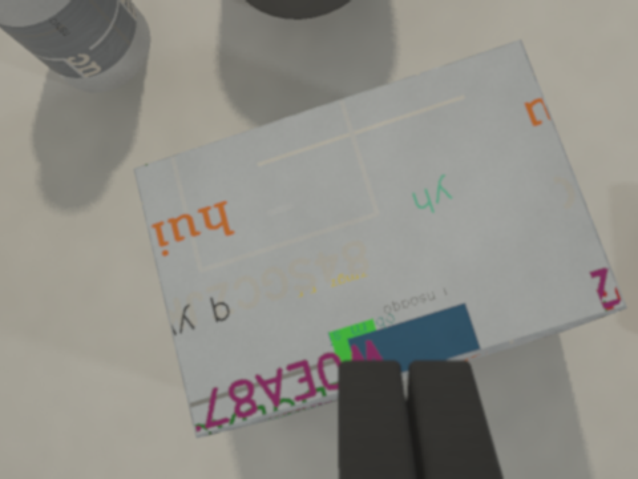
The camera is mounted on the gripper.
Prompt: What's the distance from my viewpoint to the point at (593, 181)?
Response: 0.258 m.

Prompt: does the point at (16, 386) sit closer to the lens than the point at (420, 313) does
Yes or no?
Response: No.

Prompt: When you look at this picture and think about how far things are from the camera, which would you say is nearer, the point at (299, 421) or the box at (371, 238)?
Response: The box at (371, 238).

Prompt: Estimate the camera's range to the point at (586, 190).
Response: 0.258 m.

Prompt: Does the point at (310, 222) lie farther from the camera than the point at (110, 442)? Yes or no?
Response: No.

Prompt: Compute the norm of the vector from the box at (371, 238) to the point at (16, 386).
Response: 0.181 m.

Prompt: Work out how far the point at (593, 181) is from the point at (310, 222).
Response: 0.135 m.

